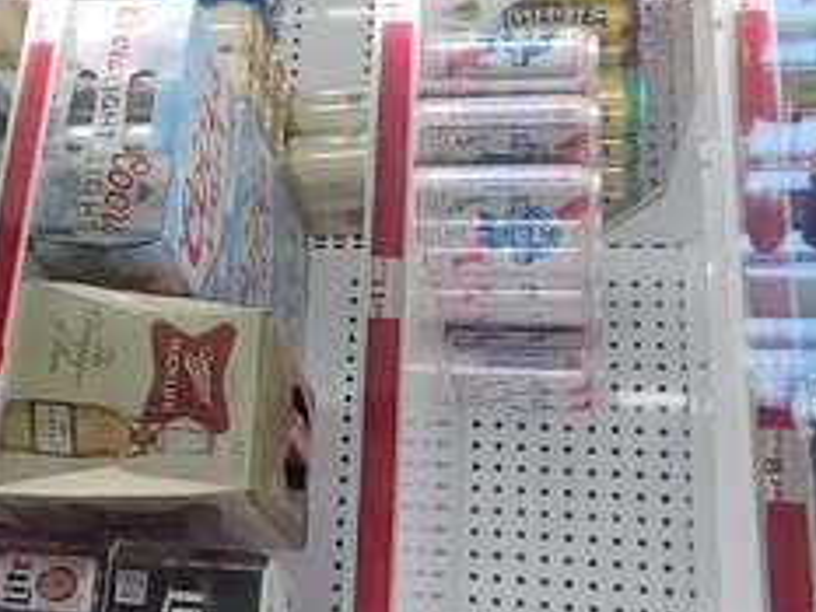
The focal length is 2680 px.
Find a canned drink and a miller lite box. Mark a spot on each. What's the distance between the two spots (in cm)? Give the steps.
Canned drink: pixel (513, 64), depth ≈ 229.5 cm
Miller lite box: pixel (152, 410), depth ≈ 209.5 cm
Gap across the image ≈ 42.2 cm
Depth gap = 229.5 - 209.5 = 20.0 cm
Distance = √(gap across the image² + depth gap²) = √(42.2² + 20.0²) = 46.7 cm
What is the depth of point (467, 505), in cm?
231.6
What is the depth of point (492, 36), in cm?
230.5
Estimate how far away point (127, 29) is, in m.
2.246
